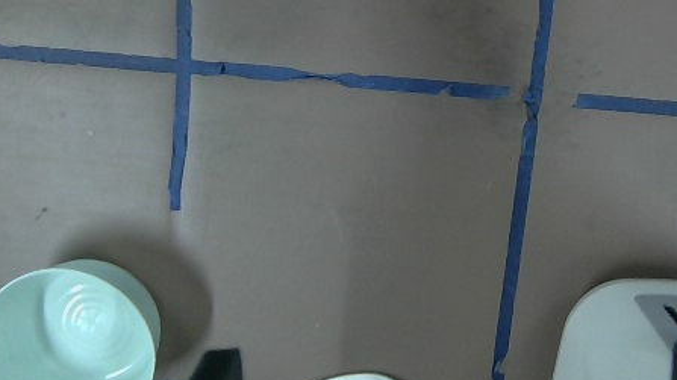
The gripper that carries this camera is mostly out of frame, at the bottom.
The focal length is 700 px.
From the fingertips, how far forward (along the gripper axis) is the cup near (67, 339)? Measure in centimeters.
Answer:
roughly 33.3 cm
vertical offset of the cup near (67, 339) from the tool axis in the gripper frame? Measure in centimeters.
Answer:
14.0 cm down
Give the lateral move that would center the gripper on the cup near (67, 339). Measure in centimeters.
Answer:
25.4 cm to the left
